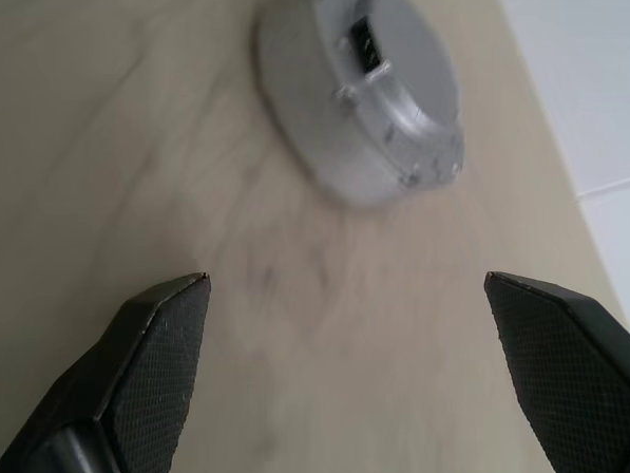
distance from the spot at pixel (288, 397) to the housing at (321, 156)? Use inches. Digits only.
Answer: 3.1
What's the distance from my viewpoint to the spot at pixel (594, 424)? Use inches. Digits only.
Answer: 2.5
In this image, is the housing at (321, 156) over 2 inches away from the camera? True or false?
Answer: True
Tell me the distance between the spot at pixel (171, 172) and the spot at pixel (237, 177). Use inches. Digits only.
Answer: 0.9
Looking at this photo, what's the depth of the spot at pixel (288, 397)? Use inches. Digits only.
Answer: 4.6
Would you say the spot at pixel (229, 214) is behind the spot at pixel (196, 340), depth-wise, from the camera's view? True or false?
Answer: True
